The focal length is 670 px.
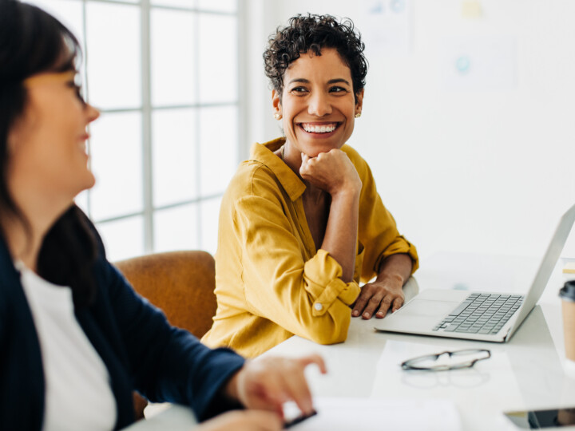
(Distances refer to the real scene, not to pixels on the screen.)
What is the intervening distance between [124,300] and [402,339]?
1.74 feet

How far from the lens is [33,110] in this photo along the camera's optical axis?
84 cm

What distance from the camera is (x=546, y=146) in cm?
303

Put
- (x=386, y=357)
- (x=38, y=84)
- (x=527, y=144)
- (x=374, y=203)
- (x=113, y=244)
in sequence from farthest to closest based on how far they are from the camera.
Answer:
1. (x=527, y=144)
2. (x=113, y=244)
3. (x=374, y=203)
4. (x=386, y=357)
5. (x=38, y=84)

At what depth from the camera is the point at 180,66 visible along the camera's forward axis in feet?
9.48

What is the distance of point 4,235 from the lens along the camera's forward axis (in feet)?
2.83

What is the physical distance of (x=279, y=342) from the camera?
147 cm

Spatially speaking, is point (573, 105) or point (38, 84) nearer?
point (38, 84)

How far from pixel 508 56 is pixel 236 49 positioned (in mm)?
1271

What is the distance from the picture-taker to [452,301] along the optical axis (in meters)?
1.53

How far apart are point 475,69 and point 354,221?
186 cm

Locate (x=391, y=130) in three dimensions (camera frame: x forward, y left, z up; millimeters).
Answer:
(3316, -514, 419)

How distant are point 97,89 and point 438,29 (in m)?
1.63

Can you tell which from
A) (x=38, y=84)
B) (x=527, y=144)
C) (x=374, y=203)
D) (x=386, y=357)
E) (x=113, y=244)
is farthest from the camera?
(x=527, y=144)

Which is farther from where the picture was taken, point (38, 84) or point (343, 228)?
point (343, 228)

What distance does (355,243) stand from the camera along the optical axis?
60.4 inches

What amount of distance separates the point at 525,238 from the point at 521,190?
22 centimetres

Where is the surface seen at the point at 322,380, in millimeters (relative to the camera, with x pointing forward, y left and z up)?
(1076, -56, -264)

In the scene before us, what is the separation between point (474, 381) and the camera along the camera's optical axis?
1.06m

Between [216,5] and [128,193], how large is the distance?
3.43 feet

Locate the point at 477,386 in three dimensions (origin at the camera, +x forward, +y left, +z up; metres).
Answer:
(1.04, -0.29, -0.26)

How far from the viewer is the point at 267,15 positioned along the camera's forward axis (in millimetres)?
3338
